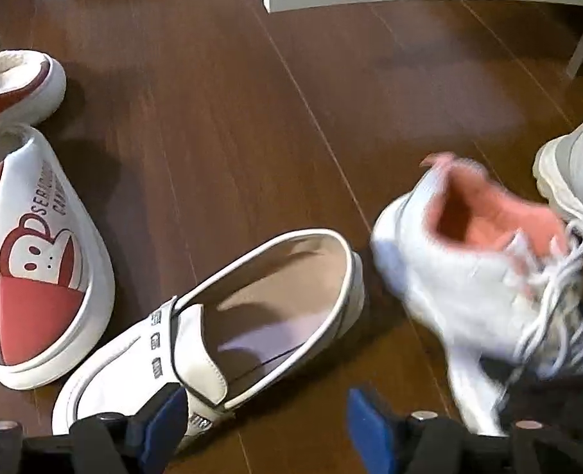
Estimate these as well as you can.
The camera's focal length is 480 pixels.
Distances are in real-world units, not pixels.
point-to-point distance the spot at pixel (182, 207)–the spot at pixel (439, 19): 41 centimeters
the spot at pixel (210, 206) to the spot at pixel (124, 209) dist: 8 centimeters
the spot at pixel (439, 19) z-depth: 55 centimeters
range to the spot at pixel (210, 206): 39 centimeters
the spot at pixel (182, 207) range from camera: 39 centimeters
estimated depth of the spot at pixel (124, 209): 39 centimeters
nearest pick (the spot at pixel (558, 239), the spot at pixel (349, 233)): the spot at pixel (558, 239)
